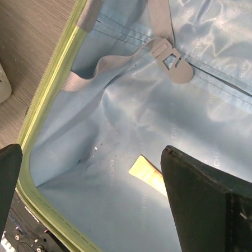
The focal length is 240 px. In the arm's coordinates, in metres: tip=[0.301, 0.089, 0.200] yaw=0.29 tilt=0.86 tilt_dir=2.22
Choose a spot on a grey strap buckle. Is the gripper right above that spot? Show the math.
Grey strap buckle: pixel (169, 59)
Going straight down, the gripper lands at: (142, 124)
Offset right in the picture ≈ 0.031 m
Offset up in the picture ≈ 0.079 m
Picture right, in the arm's axes = (cos(yaw), sin(yaw)) = (cos(0.29), sin(0.29)) = (0.958, 0.286)
Picture up, in the arm's axes = (-sin(yaw), cos(yaw)) = (-0.286, 0.958)
Move = offset right × picture right + offset up × picture up = 0.031 × (0.958, 0.286) + 0.079 × (-0.286, 0.958) = (0.007, 0.085) m
Target = tip + move = (0.301, 0.089) + (0.007, 0.085) = (0.308, 0.174) m
Distance to move = √(0.007² + 0.085²) = 0.085 m
Lined up (within 0.02 m)? 0.085 ≥ 0.02, so no
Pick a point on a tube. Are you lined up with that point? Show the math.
Tube: pixel (148, 174)
Going straight down, the gripper lands at: (142, 124)
Offset right in the picture ≈ 0.006 m
Offset up in the picture ≈ -0.067 m
Picture right, in the arm's axes = (cos(yaw), sin(yaw)) = (cos(0.29), sin(0.29)) = (0.958, 0.286)
Picture up, in the arm's axes = (-sin(yaw), cos(yaw)) = (-0.286, 0.958)
Move = offset right × picture right + offset up × picture up = 0.006 × (0.958, 0.286) + (-0.067) × (-0.286, 0.958) = (0.025, -0.062) m
Target = tip + move = (0.301, 0.089) + (0.025, -0.062) = (0.326, 0.027) m
Distance to move = √(0.025² + (-0.062)²) = 0.067 m
Lined up (within 0.02 m)? 0.067 ≥ 0.02, so no
